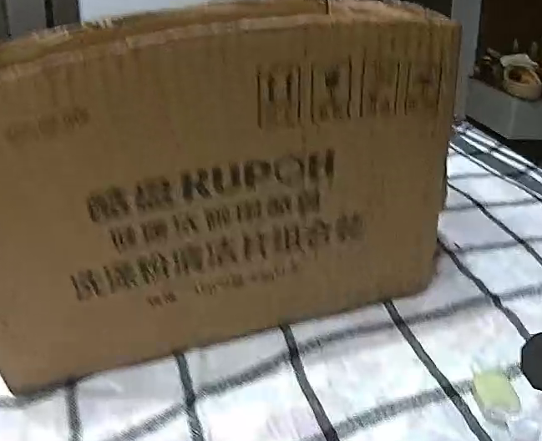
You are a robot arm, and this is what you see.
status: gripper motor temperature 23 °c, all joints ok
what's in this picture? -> it shows a printed cardboard box sitting on a surface covered with a white and dark checked cloth.
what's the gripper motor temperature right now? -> 23 °c
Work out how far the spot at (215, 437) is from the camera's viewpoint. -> 20.1 centimeters
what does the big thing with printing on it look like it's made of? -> brown cardboard
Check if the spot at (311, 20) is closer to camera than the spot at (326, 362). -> yep
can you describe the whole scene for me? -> a large brown cardboard box with dark printed writing stands on a white cloth with a dark grid pattern. a small pale yellow-green item lies on the cloth at the lower right, next to the edge of something black. there's a blurry background behind, with some small items on a surface at the upper right.
